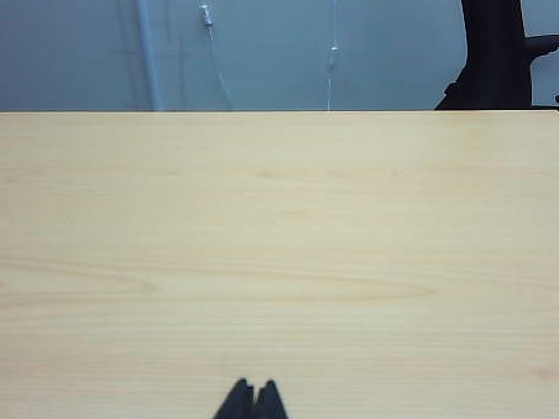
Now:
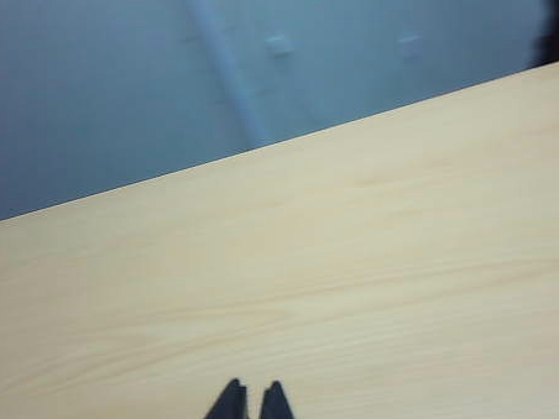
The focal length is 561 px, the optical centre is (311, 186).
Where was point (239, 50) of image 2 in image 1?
[166, 7]
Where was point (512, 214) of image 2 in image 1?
[395, 239]
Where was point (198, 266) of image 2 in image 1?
[72, 216]
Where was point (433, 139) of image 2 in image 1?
[339, 150]
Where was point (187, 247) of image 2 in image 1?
[63, 194]
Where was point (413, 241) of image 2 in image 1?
[299, 243]
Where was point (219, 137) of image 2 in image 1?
[121, 90]
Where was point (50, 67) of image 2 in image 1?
out of view
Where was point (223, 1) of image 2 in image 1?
out of view
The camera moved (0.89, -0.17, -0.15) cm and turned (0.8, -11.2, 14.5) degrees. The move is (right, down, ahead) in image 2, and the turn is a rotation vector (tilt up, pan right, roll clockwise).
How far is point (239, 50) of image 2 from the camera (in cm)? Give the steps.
Match in image 1: (166, 7)
Lens distortion: small
With the camera's turn undone = (166, 7) rotated by (-0.8, 11.2, -14.5) degrees = (241, 49)
Parallax in x = 241 − 239 = 2 px, too small to triangulate
Depth by eye ≈ 214.2 cm
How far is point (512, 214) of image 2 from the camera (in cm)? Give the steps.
Match in image 1: (395, 239)
Lens distortion: small
With the camera's turn undone = (395, 239) rotated by (-0.8, 11.2, -14.5) degrees = (524, 212)
Parallax in x = 524 − 512 = 12 px
Pixels from centre = 524 − 311 = 213 px
Depth = (focal length × move right − pixels from centre × move ahead) ÷ parallax = (561 × 0.89 − 213 × (-0.15)) ÷ 12 = (499.29 − (-31.95)) ÷ 12 = 531.24 ÷ 12 = 44.3 cm
